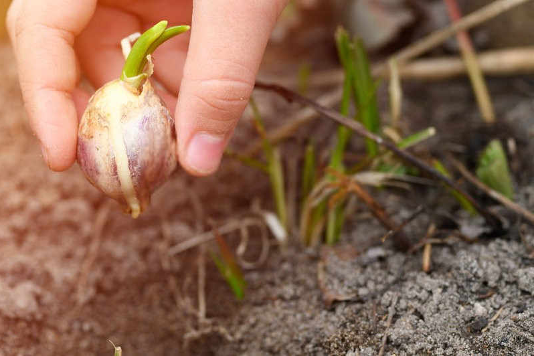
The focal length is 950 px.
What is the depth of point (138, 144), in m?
0.228
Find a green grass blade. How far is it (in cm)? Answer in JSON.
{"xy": [344, 99], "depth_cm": 28.5}
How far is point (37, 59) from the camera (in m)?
0.249
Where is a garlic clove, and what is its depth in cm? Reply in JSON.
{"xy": [127, 144], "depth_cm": 22.7}
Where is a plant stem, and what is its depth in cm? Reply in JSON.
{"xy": [380, 142], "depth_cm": 26.8}
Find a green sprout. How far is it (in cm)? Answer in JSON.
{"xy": [146, 49], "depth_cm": 22.9}
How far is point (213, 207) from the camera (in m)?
0.330
